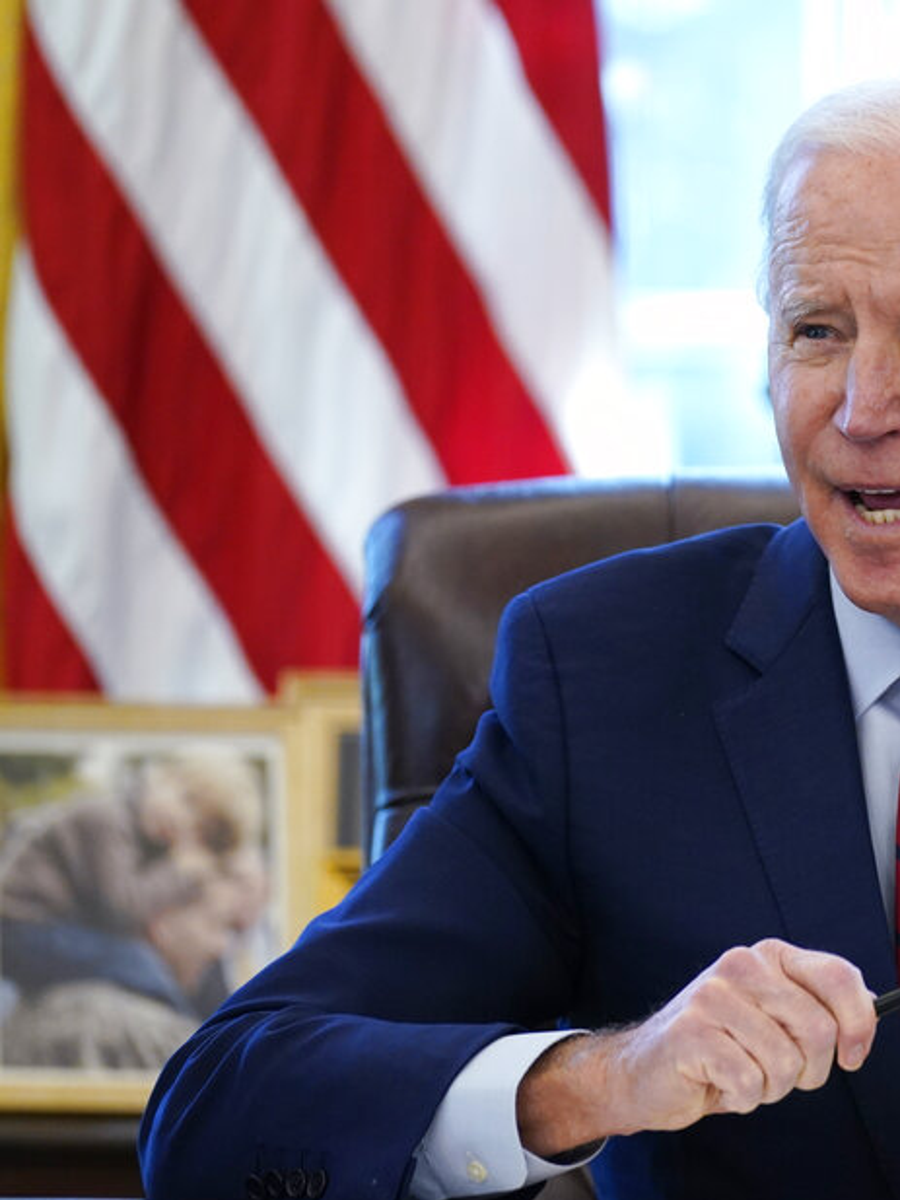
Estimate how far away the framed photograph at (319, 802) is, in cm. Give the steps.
Opposite edges: (299, 673), (299, 932)
True size ~ 34.3 cm
Size in the image = 932 - 673 = 259 px
Focal length ~ 4630 px
Distance from the camera = focal length * true size / size in the image = 4630 * 34.3 / 259 = 613.2 cm
